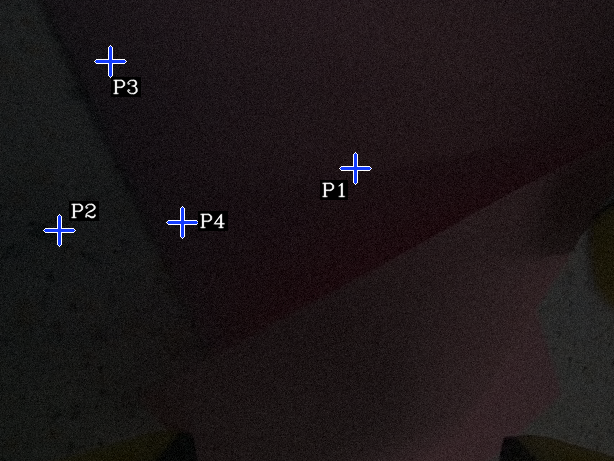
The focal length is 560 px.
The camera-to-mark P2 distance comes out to 10.5 centimeters.
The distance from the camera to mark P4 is 11.3 centimeters.
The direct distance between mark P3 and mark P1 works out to 5.0 centimeters.
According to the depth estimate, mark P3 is 10.6 centimeters from the camera.
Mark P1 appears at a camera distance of 11.2 centimeters.
